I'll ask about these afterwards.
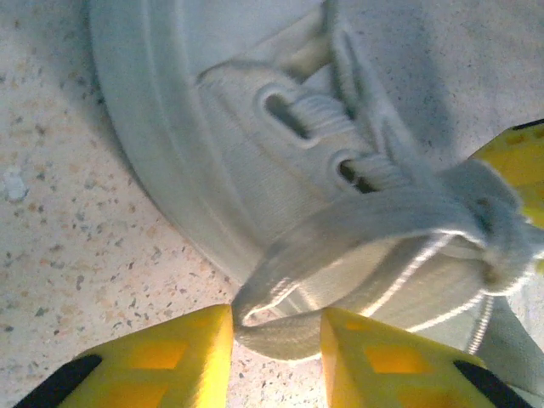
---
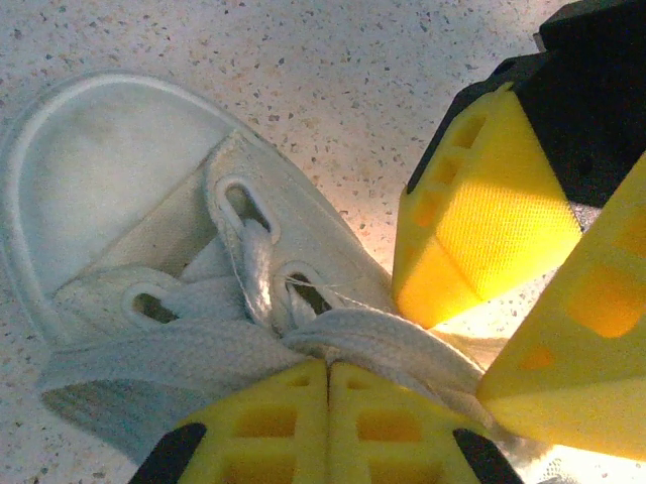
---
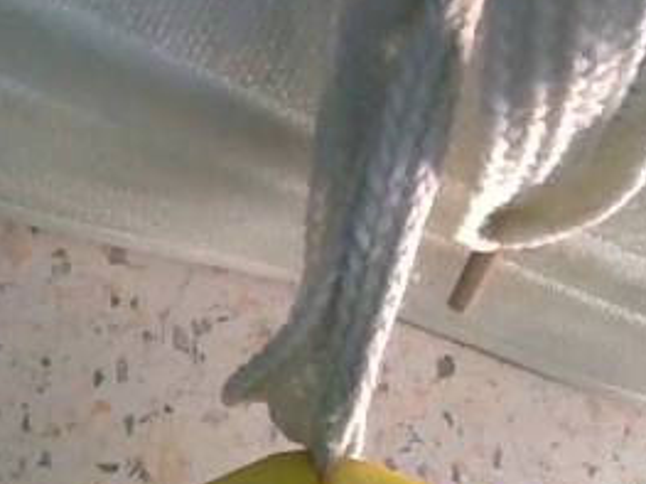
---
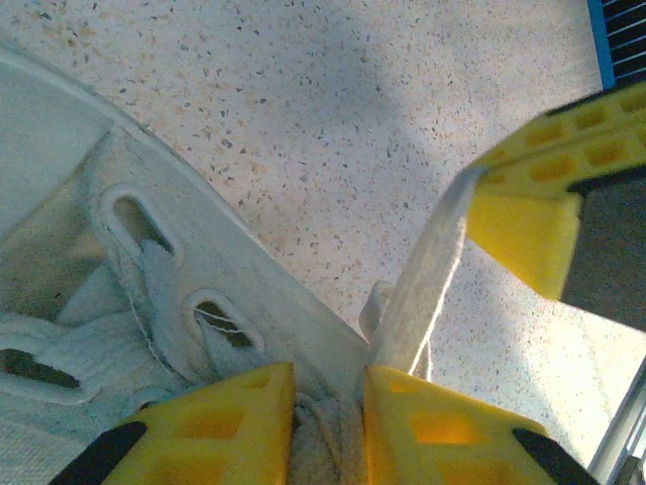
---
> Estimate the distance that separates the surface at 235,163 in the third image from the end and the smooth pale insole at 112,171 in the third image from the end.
3.3 centimeters
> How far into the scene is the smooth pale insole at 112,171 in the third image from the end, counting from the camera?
10.4 centimeters
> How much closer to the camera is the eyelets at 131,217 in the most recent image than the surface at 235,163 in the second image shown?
2.4 centimeters
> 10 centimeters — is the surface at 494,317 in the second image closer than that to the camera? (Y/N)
N
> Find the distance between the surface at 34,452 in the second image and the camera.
13.2 centimeters
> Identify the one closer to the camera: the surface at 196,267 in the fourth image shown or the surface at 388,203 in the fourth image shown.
The surface at 196,267 in the fourth image shown
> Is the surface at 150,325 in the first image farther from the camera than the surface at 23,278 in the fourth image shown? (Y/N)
Y
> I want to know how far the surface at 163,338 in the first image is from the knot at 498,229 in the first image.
9.2 centimeters
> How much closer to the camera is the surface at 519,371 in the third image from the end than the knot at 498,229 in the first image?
2.5 centimeters
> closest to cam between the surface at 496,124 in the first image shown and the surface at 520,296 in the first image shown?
The surface at 496,124 in the first image shown
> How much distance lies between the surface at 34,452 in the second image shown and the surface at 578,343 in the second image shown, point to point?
16.5 centimeters
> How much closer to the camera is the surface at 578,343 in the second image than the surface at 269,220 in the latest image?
11.3 centimeters
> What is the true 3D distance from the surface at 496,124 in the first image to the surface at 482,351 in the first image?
26.4 centimeters
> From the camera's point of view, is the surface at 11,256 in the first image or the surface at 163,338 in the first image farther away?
The surface at 11,256 in the first image
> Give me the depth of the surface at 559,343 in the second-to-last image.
14.2 centimeters
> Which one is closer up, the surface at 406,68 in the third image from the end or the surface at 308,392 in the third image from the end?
The surface at 308,392 in the third image from the end
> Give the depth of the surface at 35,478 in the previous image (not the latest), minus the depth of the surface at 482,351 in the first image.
-3.9 centimeters
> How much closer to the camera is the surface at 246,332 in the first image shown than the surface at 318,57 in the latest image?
10.5 centimeters
